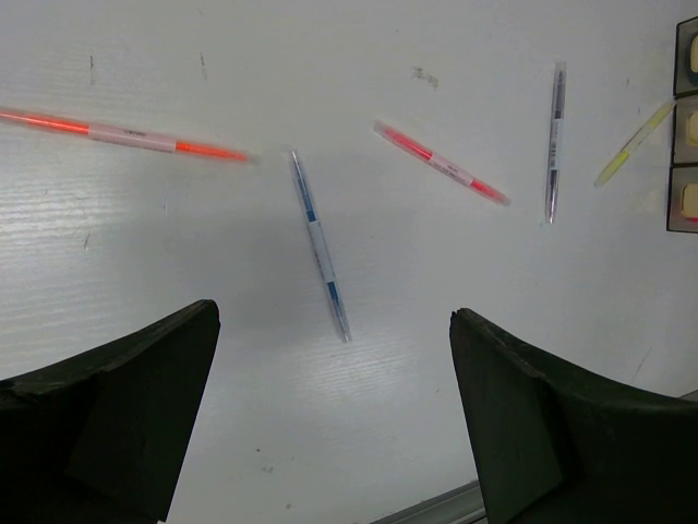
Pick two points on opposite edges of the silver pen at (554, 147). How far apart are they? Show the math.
Physical size ≈ 15.4 cm
Edges: (549, 223), (561, 63)
Size in the image = sqrt((561 - 549)^2 + (223 - 63)^2) = 160 px
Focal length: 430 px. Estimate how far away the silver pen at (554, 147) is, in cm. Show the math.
Distance from the camera = focal length * physical size / size in the image = 430 * 15.4 / 160 = 41.4 cm
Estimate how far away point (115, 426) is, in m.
0.09
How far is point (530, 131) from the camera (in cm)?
40.3
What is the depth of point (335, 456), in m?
0.36
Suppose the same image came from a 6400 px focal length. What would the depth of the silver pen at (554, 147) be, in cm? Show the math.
Distance from the camera = focal length * physical size / size in the image = 6400 * 15.4 / 160 = 616.0 cm
